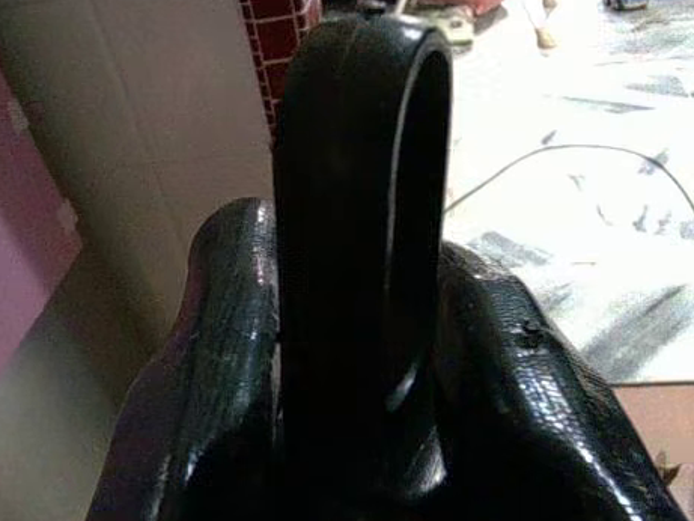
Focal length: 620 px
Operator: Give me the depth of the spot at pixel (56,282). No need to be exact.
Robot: 75 cm
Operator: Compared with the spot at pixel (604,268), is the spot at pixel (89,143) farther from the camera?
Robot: no
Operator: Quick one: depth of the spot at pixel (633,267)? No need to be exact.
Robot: 127 cm
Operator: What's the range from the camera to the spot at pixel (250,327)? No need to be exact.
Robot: 7 cm
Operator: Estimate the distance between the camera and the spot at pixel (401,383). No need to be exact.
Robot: 7 cm
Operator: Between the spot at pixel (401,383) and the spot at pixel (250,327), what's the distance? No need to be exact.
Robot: 2 cm
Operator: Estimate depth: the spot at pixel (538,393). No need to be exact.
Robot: 6 cm
